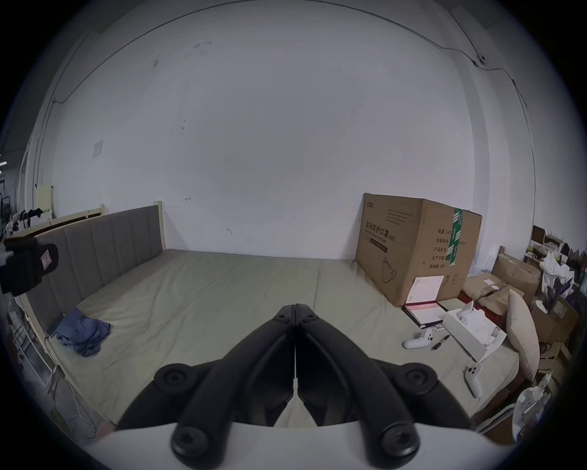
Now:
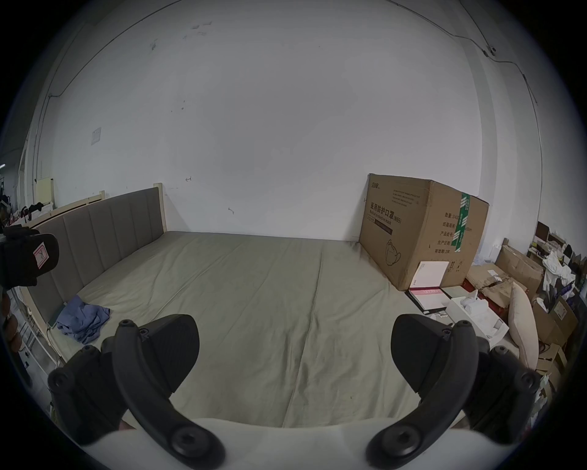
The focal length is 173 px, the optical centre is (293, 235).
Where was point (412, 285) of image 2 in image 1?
[408, 300]
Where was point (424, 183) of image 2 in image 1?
[416, 202]
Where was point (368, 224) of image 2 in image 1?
[364, 243]
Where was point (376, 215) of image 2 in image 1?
[371, 234]
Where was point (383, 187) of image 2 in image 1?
[378, 206]
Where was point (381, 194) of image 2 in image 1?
[376, 213]
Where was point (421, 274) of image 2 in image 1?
[417, 290]
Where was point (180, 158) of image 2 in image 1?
[180, 177]
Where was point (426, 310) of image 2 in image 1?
[422, 324]
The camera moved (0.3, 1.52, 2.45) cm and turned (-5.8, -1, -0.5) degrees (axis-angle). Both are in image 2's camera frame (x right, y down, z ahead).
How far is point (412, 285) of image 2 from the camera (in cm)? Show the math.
Match in image 1: (408, 300)
Lens distortion: too large to triangulate
Estimated depth ≈ 65.0 cm
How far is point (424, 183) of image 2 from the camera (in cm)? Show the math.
Match in image 1: (416, 202)
Lens distortion: too large to triangulate
Estimated depth ≈ 54.4 cm
